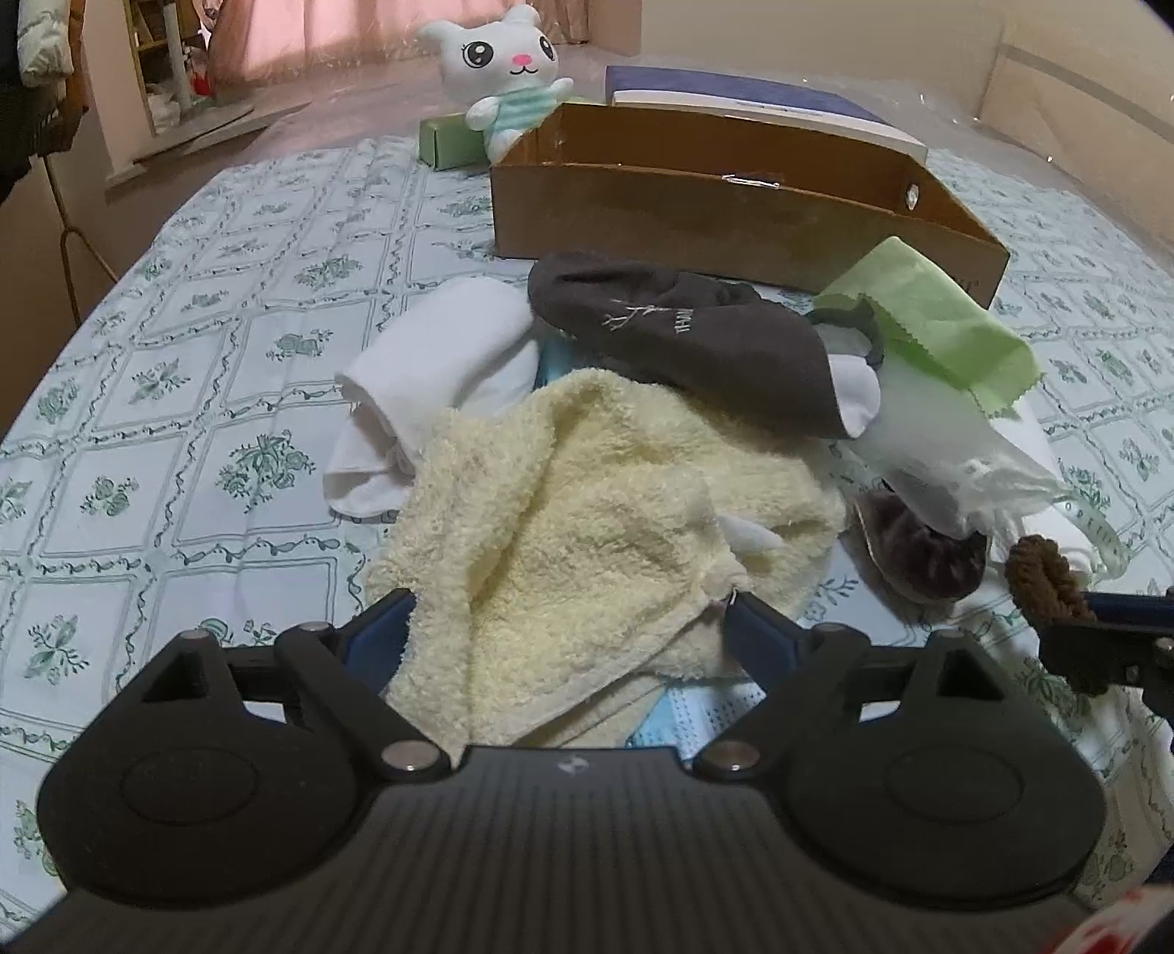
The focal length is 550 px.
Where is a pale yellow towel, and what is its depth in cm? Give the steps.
Position in the image: (560, 551)
Opposite edges: (545, 387), (637, 672)
Size in pixels = √((637 - 545)² + (672 - 387)²) = 299 px
Real size ≈ 8.3 cm
Depth = focal length · real size / size in pixels = 550 · 8.3 / 299 = 15.3 cm
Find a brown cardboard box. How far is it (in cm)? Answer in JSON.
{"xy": [727, 197], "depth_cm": 27.6}
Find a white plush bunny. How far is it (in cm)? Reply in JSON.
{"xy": [499, 67], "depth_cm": 39.1}
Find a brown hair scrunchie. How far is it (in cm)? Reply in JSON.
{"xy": [1033, 561], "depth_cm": 12.9}
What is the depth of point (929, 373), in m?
0.218
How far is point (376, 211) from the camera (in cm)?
39.3
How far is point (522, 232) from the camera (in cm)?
31.6
